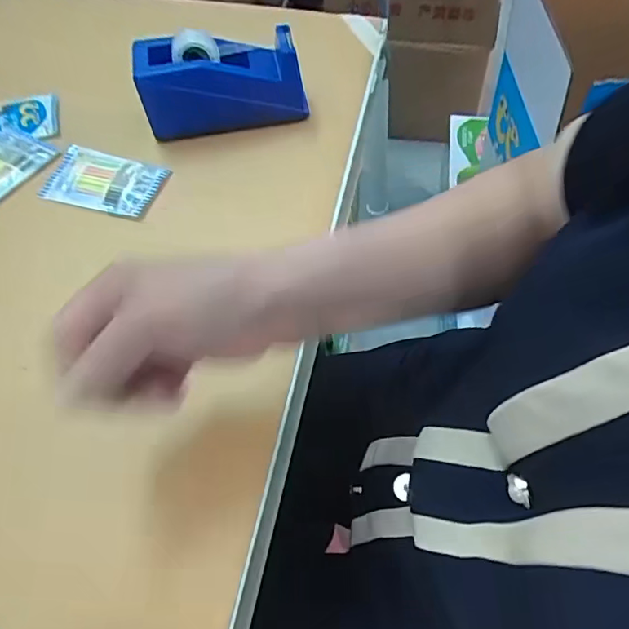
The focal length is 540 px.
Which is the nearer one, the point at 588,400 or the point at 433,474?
the point at 588,400

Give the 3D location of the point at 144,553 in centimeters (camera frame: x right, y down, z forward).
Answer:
(-10.7, 15.2, 34.1)

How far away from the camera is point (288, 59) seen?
1.694ft

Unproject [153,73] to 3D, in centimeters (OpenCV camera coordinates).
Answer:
(-13.8, -20.7, 49.9)

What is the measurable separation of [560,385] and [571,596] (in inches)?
3.30

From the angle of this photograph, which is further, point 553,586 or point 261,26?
point 261,26

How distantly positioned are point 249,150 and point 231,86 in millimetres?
67

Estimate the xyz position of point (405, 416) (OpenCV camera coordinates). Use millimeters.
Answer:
(83, 93, 480)

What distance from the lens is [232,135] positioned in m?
0.558

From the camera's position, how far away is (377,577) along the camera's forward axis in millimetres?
388

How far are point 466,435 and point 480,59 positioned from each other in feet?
3.998

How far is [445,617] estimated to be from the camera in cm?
29.9

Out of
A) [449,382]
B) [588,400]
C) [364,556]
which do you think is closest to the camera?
[588,400]

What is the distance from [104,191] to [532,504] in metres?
0.444

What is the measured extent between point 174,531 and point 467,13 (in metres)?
1.241

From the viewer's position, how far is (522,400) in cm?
23.3

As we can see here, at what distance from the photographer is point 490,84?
1355 mm

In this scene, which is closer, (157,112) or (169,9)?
(157,112)

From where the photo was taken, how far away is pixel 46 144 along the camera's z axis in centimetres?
55.0

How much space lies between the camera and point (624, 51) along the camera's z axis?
632mm

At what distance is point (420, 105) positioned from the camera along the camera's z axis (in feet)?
4.528

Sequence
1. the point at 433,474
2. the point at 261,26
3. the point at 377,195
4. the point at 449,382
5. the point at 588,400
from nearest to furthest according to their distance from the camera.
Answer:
the point at 588,400, the point at 433,474, the point at 449,382, the point at 261,26, the point at 377,195

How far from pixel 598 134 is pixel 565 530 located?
215 millimetres
